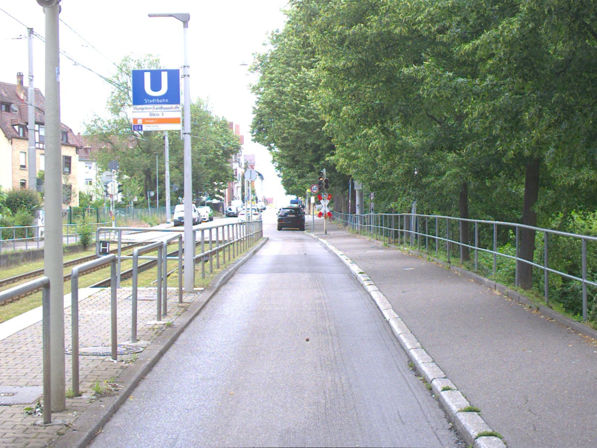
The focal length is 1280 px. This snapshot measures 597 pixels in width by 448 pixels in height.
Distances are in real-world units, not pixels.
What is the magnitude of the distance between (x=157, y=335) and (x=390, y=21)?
9.07 metres

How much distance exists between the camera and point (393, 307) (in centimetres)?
1698

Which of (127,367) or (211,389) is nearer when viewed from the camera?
(211,389)

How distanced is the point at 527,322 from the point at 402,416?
550cm

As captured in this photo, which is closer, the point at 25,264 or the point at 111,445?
the point at 111,445

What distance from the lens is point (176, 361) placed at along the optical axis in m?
11.9

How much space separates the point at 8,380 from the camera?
405 inches

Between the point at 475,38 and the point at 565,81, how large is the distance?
3.93 ft

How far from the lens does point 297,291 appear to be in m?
20.0

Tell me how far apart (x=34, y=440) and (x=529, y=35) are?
24.1 feet

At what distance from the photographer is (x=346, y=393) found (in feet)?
33.2

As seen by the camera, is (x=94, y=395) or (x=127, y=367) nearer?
(x=94, y=395)

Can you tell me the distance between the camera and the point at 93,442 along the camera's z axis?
785cm

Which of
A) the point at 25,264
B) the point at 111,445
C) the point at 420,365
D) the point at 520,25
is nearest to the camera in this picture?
the point at 111,445

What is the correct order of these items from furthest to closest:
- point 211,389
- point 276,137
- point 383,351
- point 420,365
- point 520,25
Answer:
1. point 276,137
2. point 520,25
3. point 383,351
4. point 420,365
5. point 211,389

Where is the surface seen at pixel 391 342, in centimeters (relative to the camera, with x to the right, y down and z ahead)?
(99, 126, 1370)

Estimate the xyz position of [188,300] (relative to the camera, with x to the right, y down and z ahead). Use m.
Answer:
(-1.49, 1.04, 17.43)

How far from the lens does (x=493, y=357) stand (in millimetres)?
11629

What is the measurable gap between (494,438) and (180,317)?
781 centimetres

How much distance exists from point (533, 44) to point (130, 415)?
6461 mm

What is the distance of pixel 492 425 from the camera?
8501 millimetres

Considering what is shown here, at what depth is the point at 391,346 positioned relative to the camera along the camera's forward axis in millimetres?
13311

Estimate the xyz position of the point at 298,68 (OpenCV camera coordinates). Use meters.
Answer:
(0.00, -7.78, 64.57)
